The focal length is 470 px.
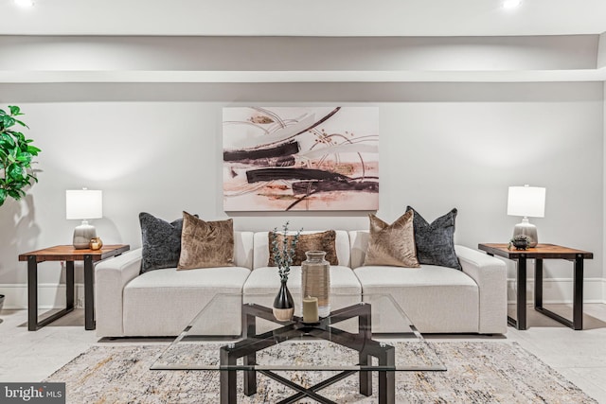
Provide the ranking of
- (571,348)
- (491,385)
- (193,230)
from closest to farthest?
(491,385) < (571,348) < (193,230)

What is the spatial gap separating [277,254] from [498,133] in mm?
2923

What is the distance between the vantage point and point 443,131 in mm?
4434

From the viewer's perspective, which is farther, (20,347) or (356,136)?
(356,136)

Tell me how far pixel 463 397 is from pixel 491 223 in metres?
2.43

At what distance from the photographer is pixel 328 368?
1.78 m

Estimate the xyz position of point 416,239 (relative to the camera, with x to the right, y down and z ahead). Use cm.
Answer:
(93, 31, 388)

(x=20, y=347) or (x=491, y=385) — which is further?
(x=20, y=347)

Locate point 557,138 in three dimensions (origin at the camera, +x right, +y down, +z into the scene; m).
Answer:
(2.38, -0.59, 4.43)

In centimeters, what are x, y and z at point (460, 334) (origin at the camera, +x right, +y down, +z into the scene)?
(115, 97, 346)

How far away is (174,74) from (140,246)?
63.5 inches

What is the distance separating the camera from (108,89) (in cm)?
438

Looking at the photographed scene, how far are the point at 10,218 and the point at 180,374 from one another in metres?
2.79

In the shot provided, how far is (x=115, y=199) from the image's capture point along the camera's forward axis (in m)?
4.43

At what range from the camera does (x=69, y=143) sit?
14.4 ft

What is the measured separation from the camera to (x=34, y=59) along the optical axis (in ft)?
12.7

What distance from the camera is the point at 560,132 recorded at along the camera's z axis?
14.5ft

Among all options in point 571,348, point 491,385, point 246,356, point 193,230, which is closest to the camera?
point 246,356

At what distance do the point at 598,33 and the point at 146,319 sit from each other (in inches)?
166

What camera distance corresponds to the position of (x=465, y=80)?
14.3 feet

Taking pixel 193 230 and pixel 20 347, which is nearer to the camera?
pixel 20 347

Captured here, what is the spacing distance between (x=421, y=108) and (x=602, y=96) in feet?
5.54

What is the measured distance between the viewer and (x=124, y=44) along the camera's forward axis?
12.8ft
